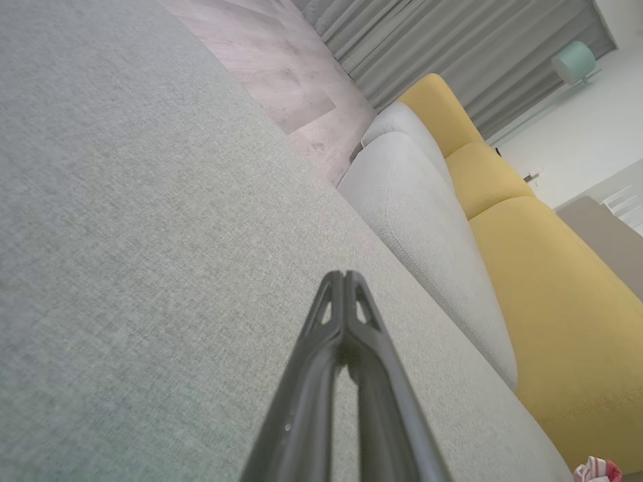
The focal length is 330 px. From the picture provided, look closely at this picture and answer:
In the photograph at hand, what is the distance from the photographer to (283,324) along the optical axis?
0.19 m

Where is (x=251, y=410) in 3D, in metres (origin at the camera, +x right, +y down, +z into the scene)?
(-0.032, 0.079, 0.149)

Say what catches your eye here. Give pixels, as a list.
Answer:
- garment [596,470]

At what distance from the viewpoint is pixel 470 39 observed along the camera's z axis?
9.913 ft

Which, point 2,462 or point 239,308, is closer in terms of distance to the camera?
point 2,462

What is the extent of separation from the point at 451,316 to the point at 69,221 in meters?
0.65

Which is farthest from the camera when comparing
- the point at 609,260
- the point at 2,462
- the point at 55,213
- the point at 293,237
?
the point at 609,260

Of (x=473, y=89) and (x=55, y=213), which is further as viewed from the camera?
(x=473, y=89)

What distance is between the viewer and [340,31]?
126.87 inches

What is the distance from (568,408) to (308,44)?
2869mm

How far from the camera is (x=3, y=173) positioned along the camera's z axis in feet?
0.43

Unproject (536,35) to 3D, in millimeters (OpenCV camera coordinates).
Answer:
(1968, -1894, 2881)

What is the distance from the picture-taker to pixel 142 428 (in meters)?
0.12

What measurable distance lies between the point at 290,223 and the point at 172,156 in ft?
0.30

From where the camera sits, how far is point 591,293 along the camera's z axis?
2.732 ft

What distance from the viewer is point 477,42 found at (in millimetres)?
3018

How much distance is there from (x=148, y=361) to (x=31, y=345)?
3.8 cm

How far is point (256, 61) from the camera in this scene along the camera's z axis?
154.1 cm
